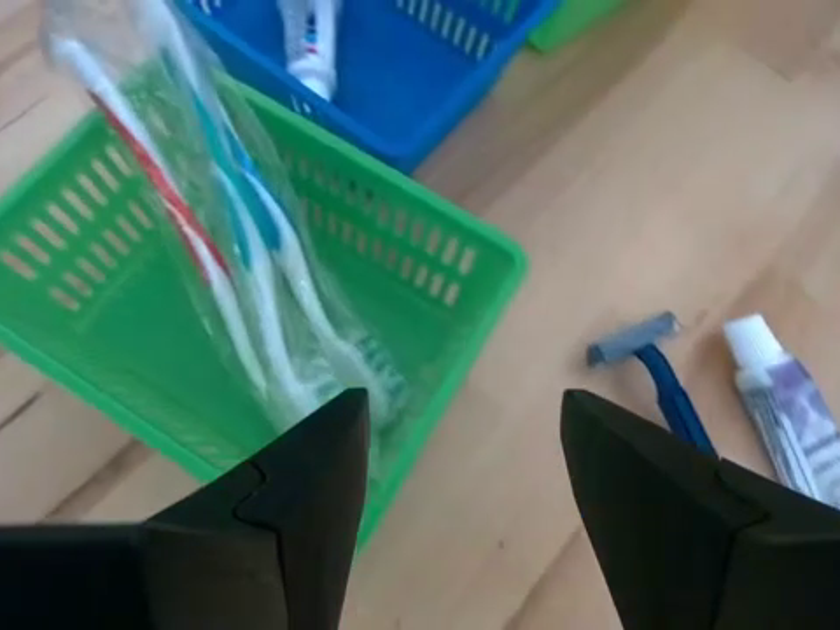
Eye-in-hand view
Q1. After releasing the toothpaste tube at column 790, row 412, which way in the camera image should the wrist move to get to the blue razor at column 650, row 357, right or left? Return JSON.
A1. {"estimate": "left"}

Q2. If someone wants to set a spoon beside the blue razor at column 650, row 357 on the same side as the gripper, which side, right or left, in the camera's view should they use? Return JSON.
A2. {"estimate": "left"}

